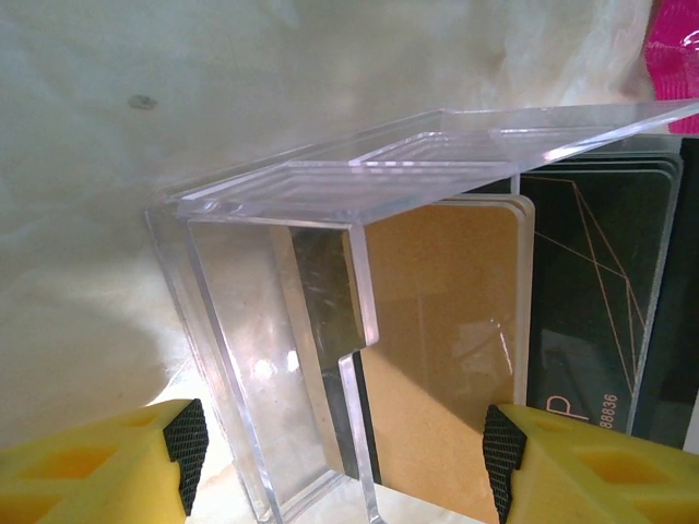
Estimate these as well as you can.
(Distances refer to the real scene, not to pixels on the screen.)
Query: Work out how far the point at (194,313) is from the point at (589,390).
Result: 9.8 centimeters
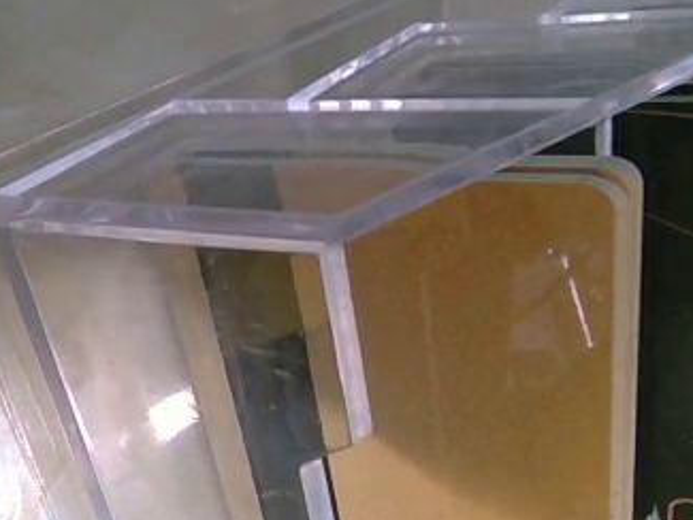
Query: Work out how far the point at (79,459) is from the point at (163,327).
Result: 2.2 centimeters
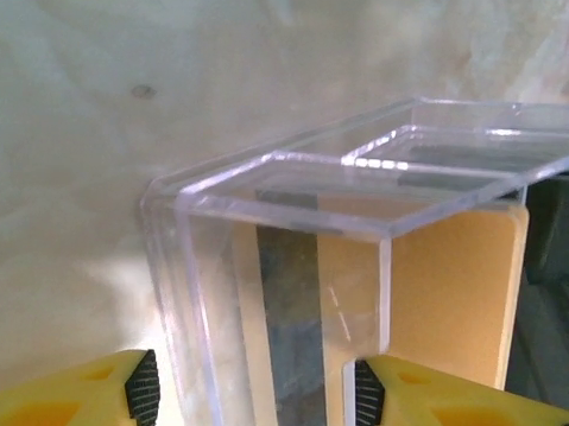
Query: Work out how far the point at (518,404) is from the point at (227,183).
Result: 6.7 centimeters
